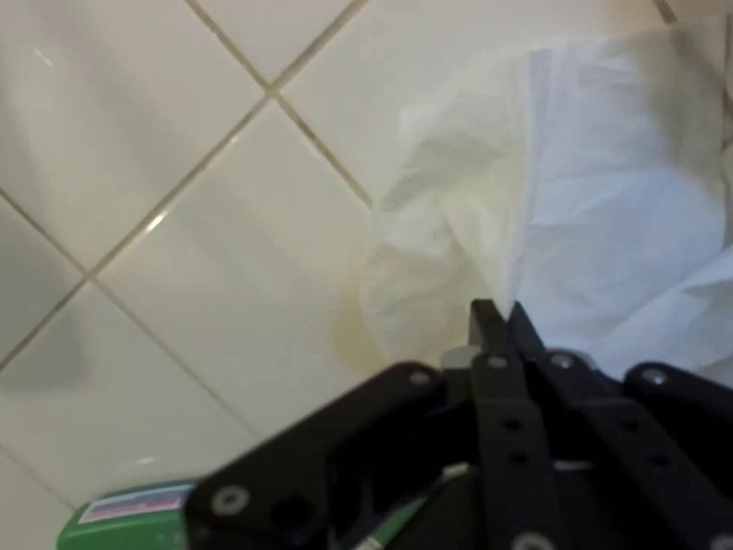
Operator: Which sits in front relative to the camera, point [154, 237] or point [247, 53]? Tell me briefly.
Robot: Point [247, 53] is closer.
